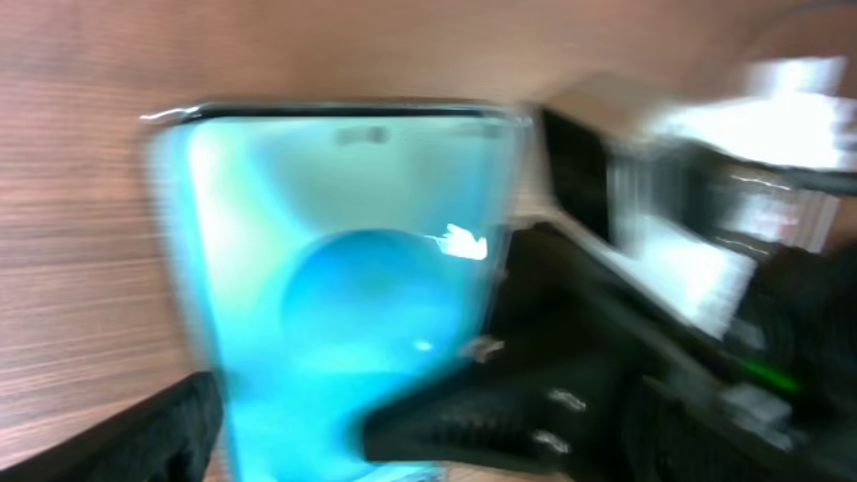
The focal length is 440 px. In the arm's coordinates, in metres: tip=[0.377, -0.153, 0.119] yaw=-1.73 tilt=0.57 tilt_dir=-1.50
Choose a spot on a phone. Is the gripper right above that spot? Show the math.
Phone: at (335, 201)
Going straight down, the gripper lands at: (385, 353)
Error right in the picture: about -0.012 m
Error up in the picture: about 0.042 m
Picture right, in the arm's axes = (cos(yaw), sin(yaw)) = (cos(-1.73), sin(-1.73)) = (-0.159, -0.987)
Picture up, in the arm's axes = (-sin(yaw), cos(yaw)) = (0.987, -0.159)
Move = error right * picture right + error up * picture up = -0.012 * (-0.159, -0.987) + 0.042 * (0.987, -0.159) = (0.043, 0.005) m
Goal = tip + move = (0.377, -0.153) + (0.043, 0.005) = (0.420, -0.148) m
Length of the move = sqrt(0.043^2 + 0.005^2) = 0.043 m
Lined up (within 0.02 m)? 0.043 >= 0.02, so no
